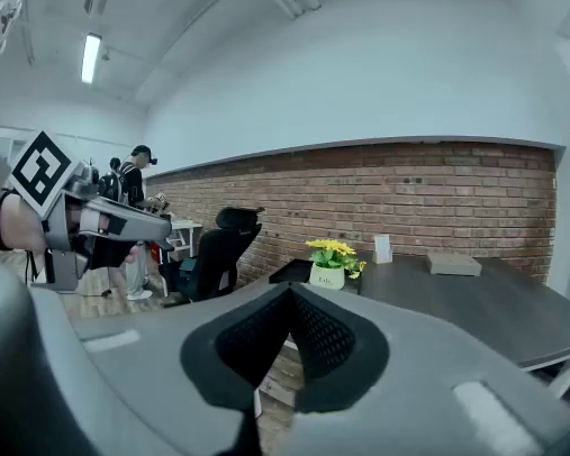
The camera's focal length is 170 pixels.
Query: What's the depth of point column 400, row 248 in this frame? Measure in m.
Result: around 0.893 m
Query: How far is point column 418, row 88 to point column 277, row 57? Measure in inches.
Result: around 43.9 in
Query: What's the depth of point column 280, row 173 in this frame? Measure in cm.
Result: around 125.3 cm
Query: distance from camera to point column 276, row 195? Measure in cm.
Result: around 130.1 cm
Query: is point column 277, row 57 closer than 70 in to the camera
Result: yes
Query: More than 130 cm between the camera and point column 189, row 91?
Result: yes
